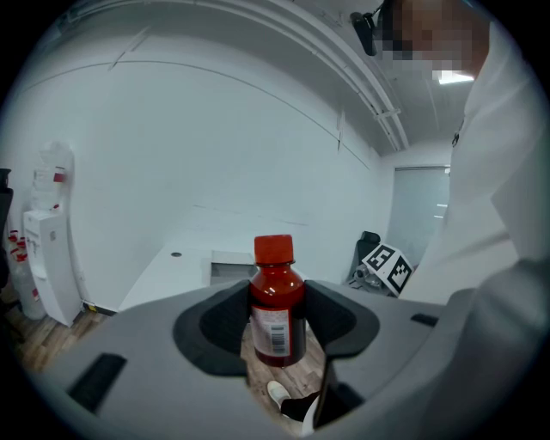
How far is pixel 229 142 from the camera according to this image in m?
0.77

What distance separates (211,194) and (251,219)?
0.32 m

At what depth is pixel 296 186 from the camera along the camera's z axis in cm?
108.6

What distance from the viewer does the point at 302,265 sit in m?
1.24

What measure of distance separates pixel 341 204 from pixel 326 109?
1.15 meters

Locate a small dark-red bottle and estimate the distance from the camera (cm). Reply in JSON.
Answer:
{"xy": [277, 307], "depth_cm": 7.9}

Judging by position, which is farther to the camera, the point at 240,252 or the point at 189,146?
the point at 240,252

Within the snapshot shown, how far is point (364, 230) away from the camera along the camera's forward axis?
1840 millimetres

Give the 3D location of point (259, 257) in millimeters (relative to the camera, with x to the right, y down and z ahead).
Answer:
(-12, 28, 90)

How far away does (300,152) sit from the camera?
1064mm

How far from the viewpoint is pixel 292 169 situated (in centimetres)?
104.5

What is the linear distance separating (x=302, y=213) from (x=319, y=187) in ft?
1.06

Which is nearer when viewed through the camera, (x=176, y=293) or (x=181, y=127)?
(x=176, y=293)

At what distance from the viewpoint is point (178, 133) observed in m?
0.60

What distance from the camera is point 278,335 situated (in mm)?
76

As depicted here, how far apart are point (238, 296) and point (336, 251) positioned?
165.3cm

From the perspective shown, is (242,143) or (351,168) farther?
(351,168)

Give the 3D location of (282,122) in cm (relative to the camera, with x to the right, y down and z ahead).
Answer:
(4.4, -81.6, 94.2)
